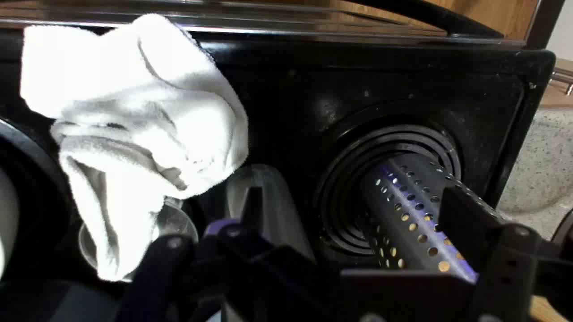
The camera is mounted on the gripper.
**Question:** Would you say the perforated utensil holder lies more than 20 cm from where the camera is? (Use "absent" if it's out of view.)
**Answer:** yes

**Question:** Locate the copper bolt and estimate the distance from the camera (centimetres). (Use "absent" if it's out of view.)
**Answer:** absent

